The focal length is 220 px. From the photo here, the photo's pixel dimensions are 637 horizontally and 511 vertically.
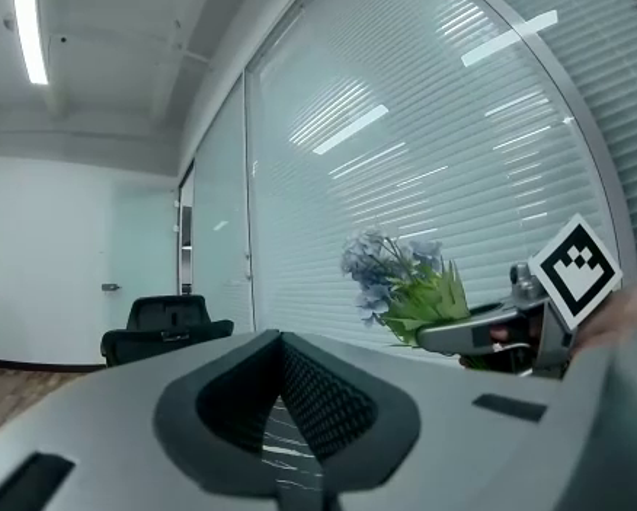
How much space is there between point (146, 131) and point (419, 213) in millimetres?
3477

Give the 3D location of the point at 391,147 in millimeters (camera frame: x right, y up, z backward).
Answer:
(190, 262, -505)

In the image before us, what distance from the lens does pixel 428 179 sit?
452 mm

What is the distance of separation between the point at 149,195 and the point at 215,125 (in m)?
1.537

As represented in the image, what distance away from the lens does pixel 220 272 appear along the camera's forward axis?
3.867 ft

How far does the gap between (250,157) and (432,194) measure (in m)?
0.861

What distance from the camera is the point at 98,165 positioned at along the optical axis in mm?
1709

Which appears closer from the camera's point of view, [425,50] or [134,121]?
[425,50]

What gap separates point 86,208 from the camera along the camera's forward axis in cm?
161.1

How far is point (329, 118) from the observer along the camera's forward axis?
2.099ft

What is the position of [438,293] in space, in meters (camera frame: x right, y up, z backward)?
(0.124, -0.040, -0.221)

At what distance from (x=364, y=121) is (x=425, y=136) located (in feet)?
0.621

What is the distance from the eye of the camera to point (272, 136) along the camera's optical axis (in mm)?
858

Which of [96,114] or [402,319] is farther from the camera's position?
[96,114]

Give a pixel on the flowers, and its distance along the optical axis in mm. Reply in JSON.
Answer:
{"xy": [403, 283], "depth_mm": 224}

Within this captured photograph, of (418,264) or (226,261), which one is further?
(226,261)

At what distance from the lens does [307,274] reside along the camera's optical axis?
714mm

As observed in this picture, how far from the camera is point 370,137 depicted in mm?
546
